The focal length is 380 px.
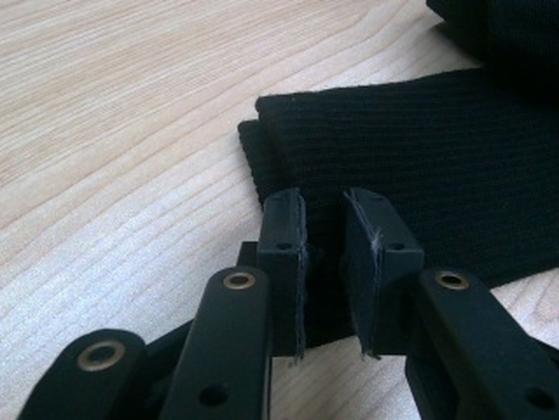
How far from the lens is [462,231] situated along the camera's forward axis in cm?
10.2

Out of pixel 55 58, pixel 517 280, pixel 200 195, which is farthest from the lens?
pixel 55 58

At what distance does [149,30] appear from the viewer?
0.525ft

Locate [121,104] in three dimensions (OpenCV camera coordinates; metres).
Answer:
(-0.059, -0.039, 0.142)

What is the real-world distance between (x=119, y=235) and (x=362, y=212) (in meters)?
0.08

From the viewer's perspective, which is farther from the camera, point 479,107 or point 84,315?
point 479,107

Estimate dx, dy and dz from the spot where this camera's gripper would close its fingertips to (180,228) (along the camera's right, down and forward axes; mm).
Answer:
(-43, -2, 8)

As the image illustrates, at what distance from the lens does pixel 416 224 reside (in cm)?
10.2

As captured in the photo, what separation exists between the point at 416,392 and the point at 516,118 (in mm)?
105

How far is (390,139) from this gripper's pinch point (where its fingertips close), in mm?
36

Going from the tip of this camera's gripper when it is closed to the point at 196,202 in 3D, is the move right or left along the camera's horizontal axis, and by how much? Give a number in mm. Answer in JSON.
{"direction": "left", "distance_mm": 39}

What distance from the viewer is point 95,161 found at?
0.430 ft

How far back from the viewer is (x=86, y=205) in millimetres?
124

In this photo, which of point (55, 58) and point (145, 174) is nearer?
point (145, 174)

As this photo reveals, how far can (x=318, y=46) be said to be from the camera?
0.520 feet

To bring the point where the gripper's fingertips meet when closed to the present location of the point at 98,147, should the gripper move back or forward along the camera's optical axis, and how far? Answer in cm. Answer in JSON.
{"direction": "forward", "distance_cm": 2.0}

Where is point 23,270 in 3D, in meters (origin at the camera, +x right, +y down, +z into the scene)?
(-0.076, 0.018, 0.114)

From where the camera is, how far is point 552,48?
0.12 m

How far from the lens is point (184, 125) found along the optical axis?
13.9cm

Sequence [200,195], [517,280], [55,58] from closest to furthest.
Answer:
[517,280], [200,195], [55,58]

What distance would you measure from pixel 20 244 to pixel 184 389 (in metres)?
0.10

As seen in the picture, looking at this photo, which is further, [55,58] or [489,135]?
[55,58]

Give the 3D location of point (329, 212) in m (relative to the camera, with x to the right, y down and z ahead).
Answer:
(0.013, 0.001, 0.101)

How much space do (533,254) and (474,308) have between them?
55mm

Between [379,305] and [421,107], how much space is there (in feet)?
0.27

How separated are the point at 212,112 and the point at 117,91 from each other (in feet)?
0.12

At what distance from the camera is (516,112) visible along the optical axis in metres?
0.13
